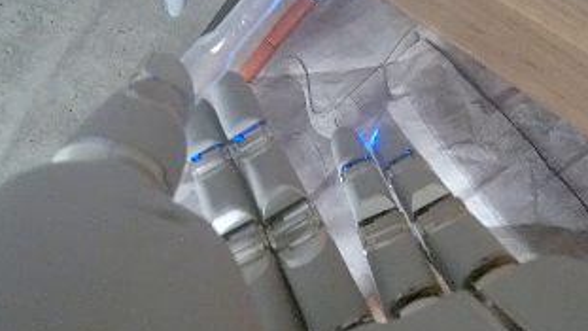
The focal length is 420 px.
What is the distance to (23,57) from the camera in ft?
2.454

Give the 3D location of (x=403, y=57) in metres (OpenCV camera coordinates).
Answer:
(0.174, -0.151, 0.665)

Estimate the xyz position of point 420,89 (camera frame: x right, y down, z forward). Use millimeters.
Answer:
(193, -102, 633)

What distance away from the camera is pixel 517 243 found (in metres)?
0.519

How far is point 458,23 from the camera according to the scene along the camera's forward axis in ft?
1.821

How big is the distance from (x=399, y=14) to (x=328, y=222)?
1.069 feet

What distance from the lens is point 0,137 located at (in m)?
0.792

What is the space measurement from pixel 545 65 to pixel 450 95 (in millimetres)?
159

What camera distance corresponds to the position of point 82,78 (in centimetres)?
82.2

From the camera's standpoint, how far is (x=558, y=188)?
51.3 cm

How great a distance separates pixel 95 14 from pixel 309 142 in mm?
408

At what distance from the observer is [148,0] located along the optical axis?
32.17 inches

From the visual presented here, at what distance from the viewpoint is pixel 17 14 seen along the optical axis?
712 millimetres

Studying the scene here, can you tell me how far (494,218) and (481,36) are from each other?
8.59 inches

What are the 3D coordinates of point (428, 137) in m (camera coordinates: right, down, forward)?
(0.196, -0.036, 0.603)

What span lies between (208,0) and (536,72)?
0.629 metres

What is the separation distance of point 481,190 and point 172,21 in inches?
24.97

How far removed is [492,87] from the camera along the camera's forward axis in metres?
0.583
